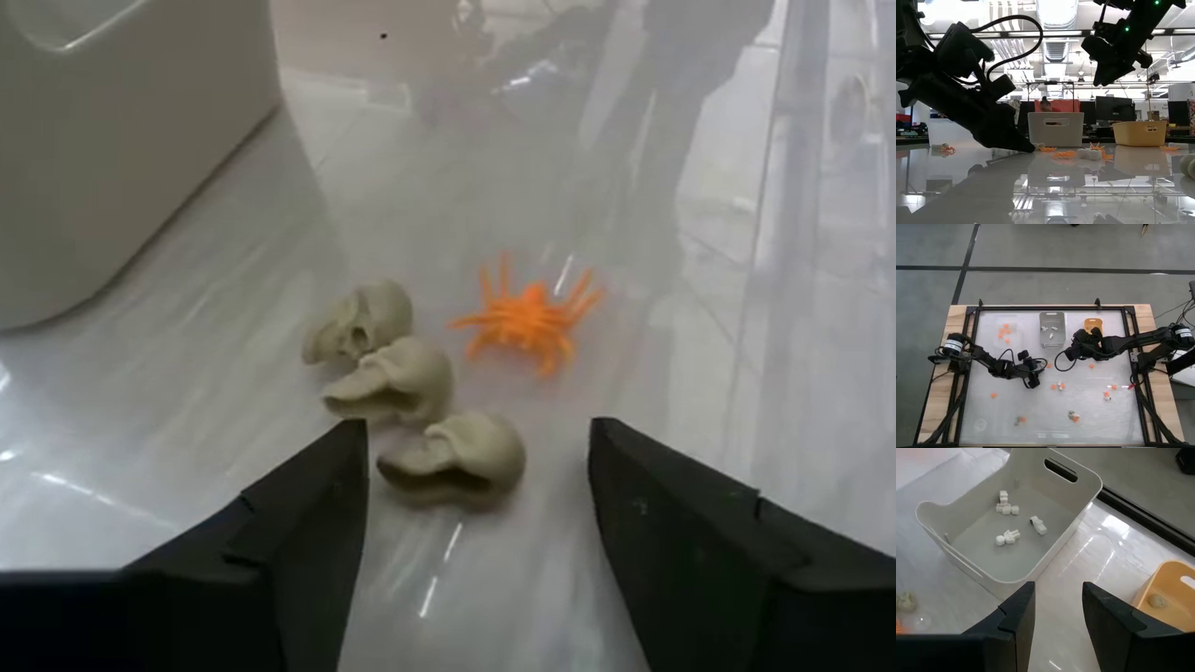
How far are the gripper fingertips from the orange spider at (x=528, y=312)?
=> 0.035 meters.
